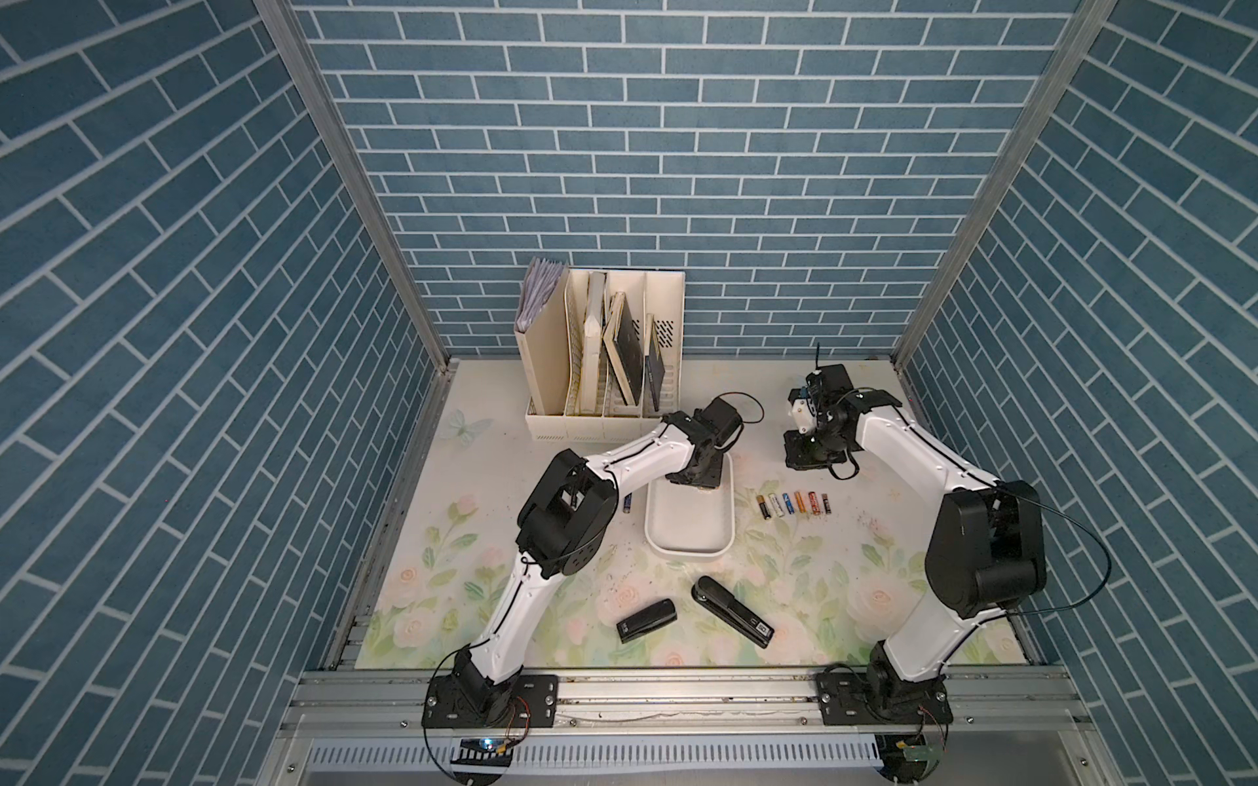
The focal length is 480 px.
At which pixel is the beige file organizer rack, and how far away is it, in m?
(600, 361), 0.989 m
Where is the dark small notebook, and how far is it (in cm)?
(655, 370), 119.1 cm
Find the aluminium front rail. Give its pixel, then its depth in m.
(318, 703), 0.764 m
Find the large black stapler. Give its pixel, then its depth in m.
(705, 591), 0.813 m
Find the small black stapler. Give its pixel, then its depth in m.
(662, 613), 0.812 m
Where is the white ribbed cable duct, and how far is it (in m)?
(321, 754), 0.711 m
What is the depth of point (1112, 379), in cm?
69.8
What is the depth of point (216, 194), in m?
0.62
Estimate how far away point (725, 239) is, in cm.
101.2
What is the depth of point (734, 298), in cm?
113.1
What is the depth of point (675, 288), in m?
1.04
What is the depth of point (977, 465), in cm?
99.2
